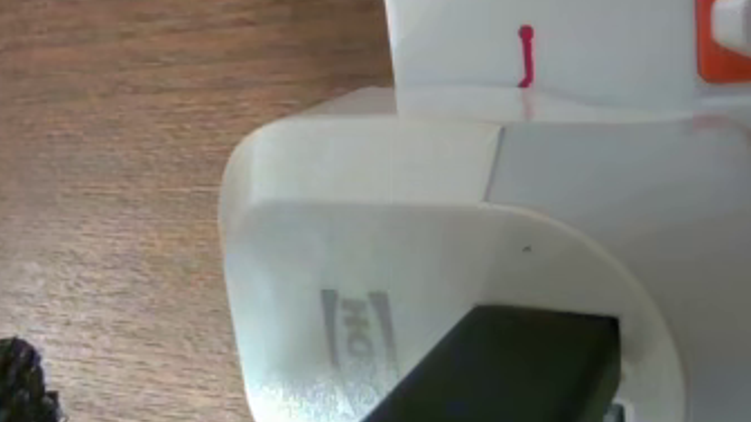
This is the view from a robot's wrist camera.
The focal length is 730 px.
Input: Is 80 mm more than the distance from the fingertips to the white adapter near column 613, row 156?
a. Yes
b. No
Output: a.
